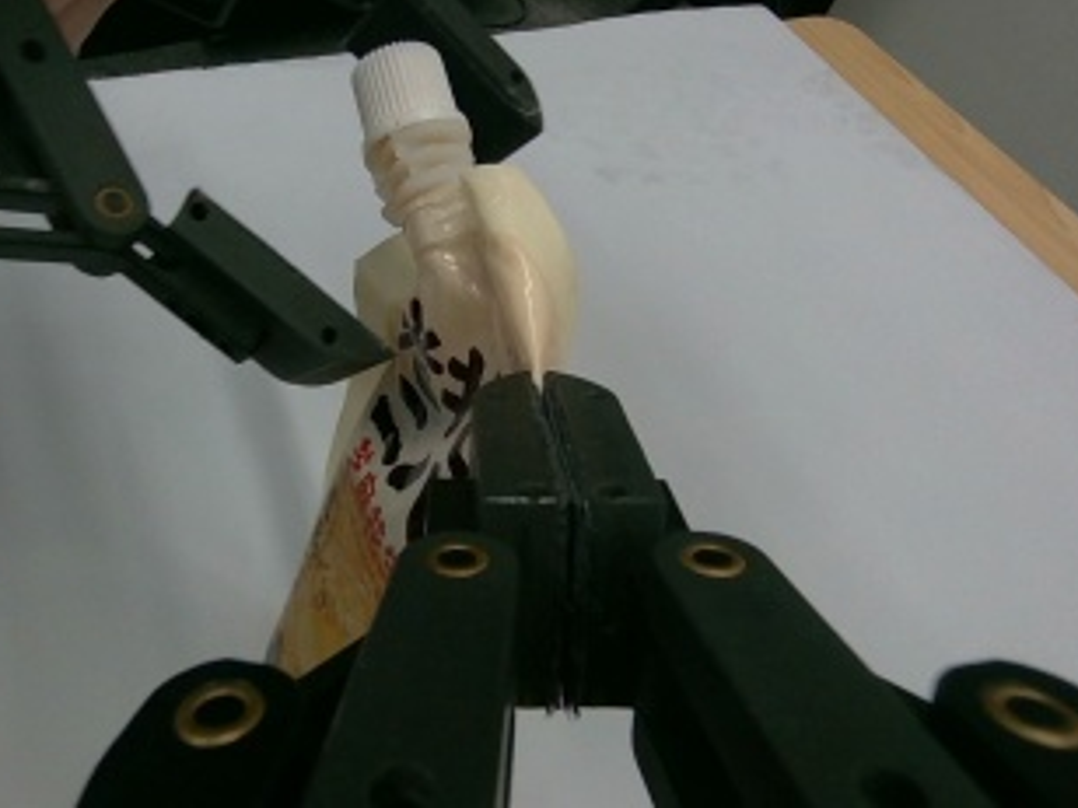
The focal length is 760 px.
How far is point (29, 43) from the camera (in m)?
0.114
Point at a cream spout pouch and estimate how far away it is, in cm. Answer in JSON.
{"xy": [463, 285], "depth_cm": 10.0}
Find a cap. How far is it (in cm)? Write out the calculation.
Pixel: (404, 89)
Edges: (357, 99), (445, 75)
Size in the image = √((445 − 357)² + (99 − 75)²) = 91 px
Physical size ≈ 1.3 cm
Depth = focal length × physical size / size in the image = 760 × 1.3 / 91 = 10.9 cm
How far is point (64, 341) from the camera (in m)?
0.268
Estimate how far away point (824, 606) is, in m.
0.246
